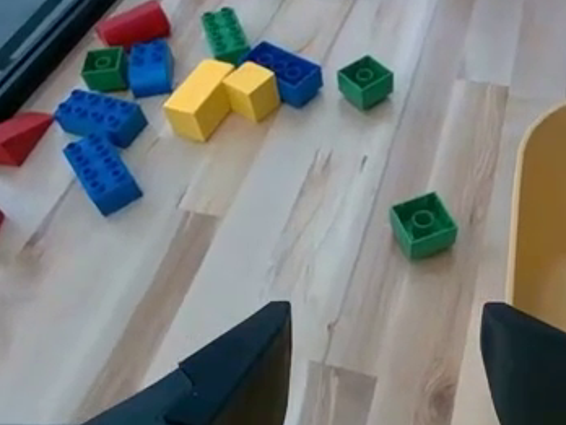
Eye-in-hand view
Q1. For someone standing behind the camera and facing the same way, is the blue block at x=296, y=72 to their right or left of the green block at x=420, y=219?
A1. Left

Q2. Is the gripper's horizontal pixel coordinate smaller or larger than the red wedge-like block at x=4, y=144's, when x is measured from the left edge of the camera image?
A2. Larger

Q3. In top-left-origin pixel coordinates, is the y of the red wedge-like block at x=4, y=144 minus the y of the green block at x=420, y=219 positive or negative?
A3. Negative

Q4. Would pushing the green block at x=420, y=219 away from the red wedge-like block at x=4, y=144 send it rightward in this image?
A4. Yes

